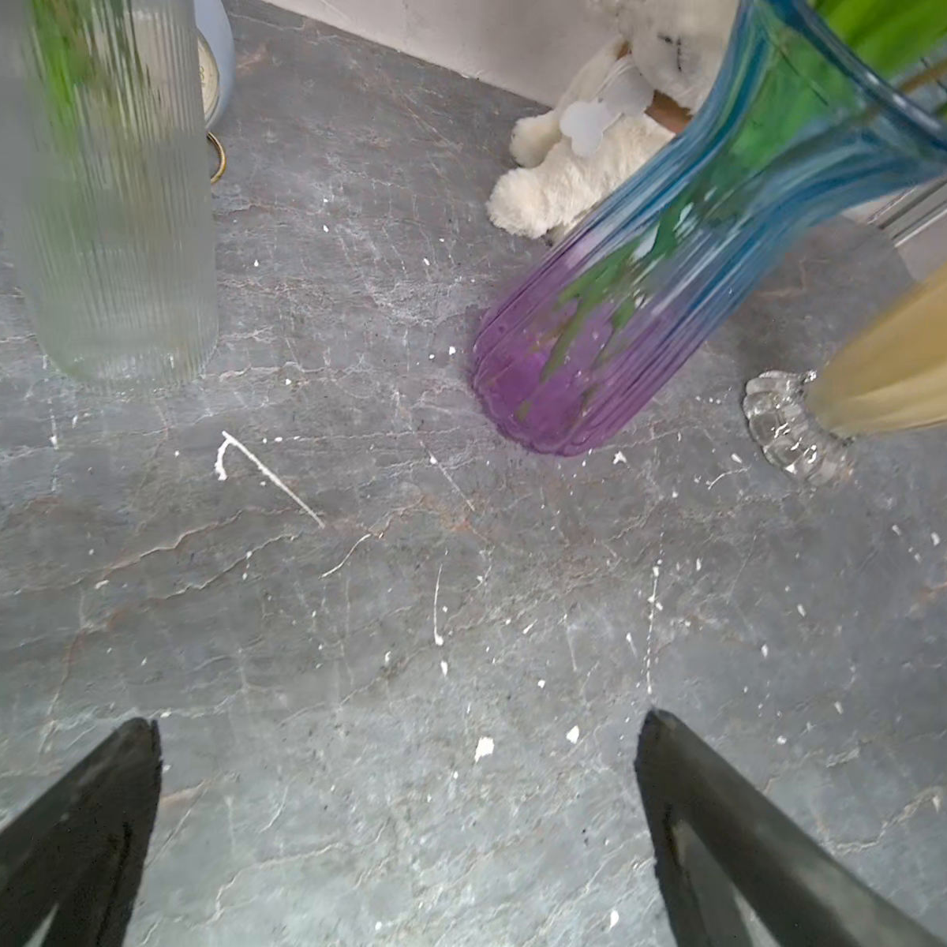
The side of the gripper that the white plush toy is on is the right.
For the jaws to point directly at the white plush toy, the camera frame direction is up.
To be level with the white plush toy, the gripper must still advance 35 cm.
